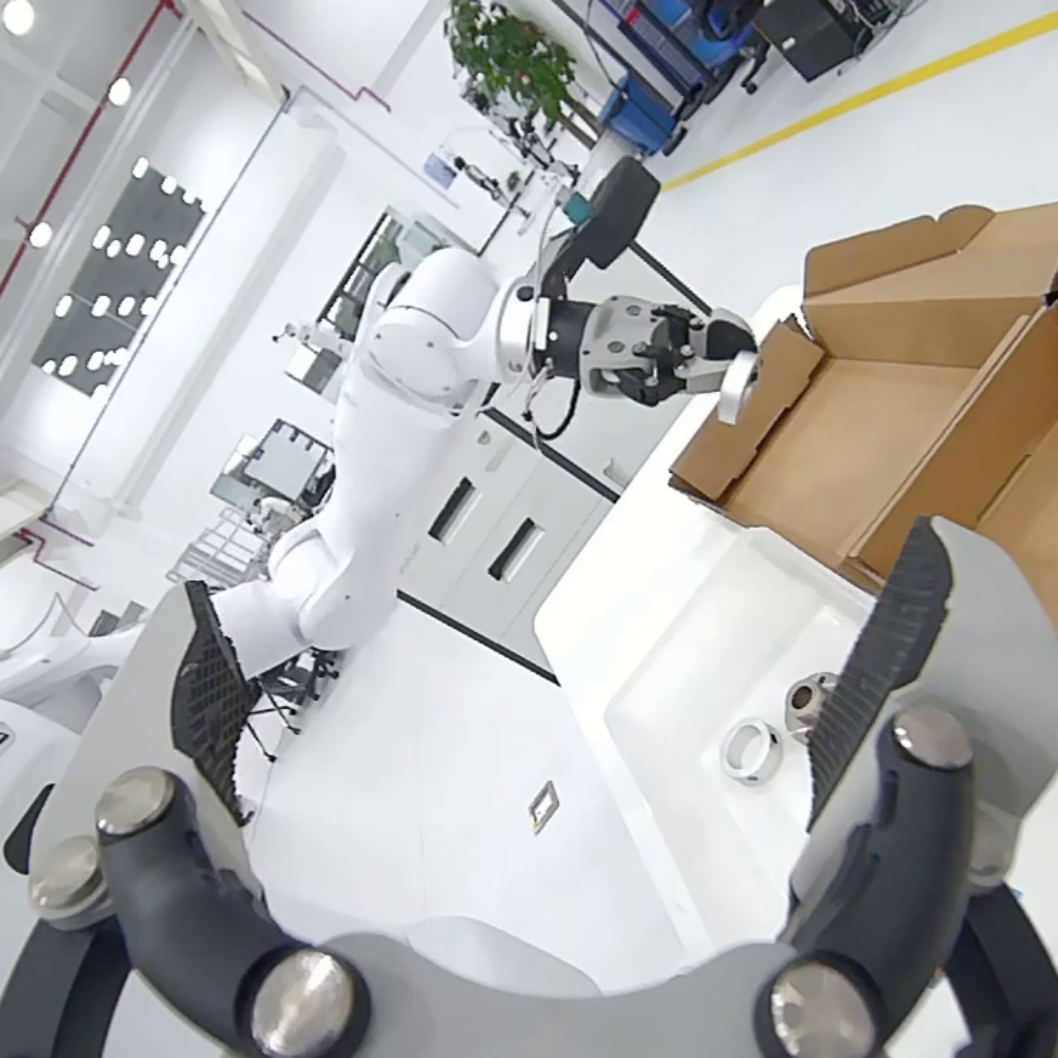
How wide is the green plant from the gripper's point of view, in metres?
Answer:
0.58m.
Before I go further, how long is the green plant, in metres?
Answer:
1.02m.
